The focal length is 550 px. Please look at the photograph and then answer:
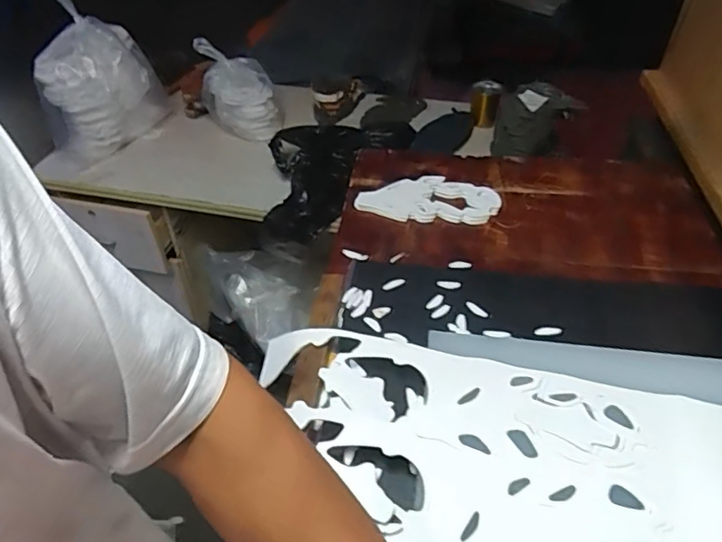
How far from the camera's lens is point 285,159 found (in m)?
1.187

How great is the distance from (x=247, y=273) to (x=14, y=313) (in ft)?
3.964

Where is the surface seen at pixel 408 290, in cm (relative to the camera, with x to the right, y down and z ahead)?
(6.5, 2.7, 76.3)

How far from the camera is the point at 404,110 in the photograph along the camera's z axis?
4.901 feet

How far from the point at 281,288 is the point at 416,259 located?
698 millimetres

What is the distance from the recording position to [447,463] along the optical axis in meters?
0.555

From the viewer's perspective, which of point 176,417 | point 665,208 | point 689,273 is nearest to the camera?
point 176,417

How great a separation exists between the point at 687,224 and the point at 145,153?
1232 mm

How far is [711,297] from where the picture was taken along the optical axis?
71.2 cm

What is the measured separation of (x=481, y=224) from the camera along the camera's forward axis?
34.32 inches

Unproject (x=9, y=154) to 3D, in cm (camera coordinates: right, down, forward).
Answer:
(-17.2, -5.7, 26.1)

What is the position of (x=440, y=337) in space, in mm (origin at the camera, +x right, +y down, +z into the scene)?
(97, 81, 677)

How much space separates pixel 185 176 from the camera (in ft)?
4.524

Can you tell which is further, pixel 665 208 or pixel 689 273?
pixel 665 208

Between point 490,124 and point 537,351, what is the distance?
0.855m

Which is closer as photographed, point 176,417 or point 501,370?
point 176,417

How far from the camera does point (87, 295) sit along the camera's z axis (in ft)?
0.912

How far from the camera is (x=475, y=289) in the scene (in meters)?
0.760

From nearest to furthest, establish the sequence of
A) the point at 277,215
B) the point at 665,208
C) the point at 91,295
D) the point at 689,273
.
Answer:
the point at 91,295
the point at 689,273
the point at 665,208
the point at 277,215

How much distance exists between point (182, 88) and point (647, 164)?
1.177 metres

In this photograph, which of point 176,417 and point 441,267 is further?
point 441,267

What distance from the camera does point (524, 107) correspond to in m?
1.109

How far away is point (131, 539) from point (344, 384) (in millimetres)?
288
